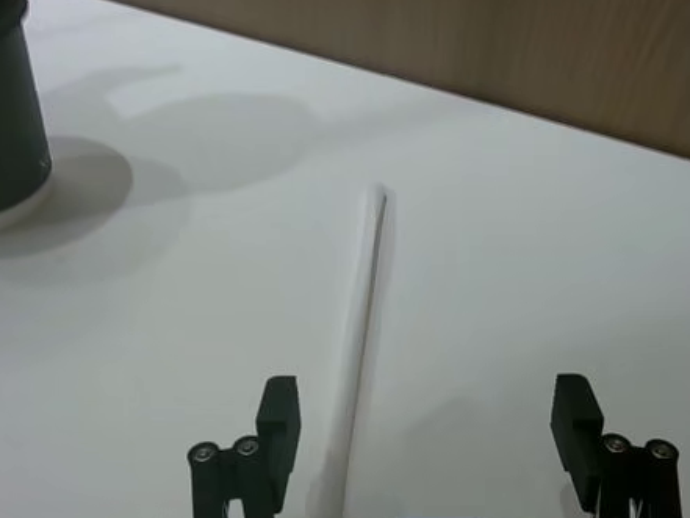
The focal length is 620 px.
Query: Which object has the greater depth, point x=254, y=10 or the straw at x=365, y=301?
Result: Comparing point x=254, y=10 with the straw at x=365, y=301, the object at greater depth is point x=254, y=10.
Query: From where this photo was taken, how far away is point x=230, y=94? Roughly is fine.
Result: The distance from the camera to point x=230, y=94 comes out to 14 in.
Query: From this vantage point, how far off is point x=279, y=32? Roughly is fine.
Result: The photo places point x=279, y=32 at a depth of 16 in.
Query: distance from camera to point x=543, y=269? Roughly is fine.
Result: Point x=543, y=269 lies at roughly 11 in from the camera.
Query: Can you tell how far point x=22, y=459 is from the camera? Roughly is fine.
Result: Measured from the camera, point x=22, y=459 is 8 in away.
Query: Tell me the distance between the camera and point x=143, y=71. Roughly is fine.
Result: Point x=143, y=71 appears at a camera distance of 15 in.
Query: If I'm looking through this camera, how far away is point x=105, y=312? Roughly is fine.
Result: In camera coordinates, point x=105, y=312 has a depth of 10 in.
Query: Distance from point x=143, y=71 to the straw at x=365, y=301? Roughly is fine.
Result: The vector from the straw at x=365, y=301 to point x=143, y=71 has a length of 9 in.
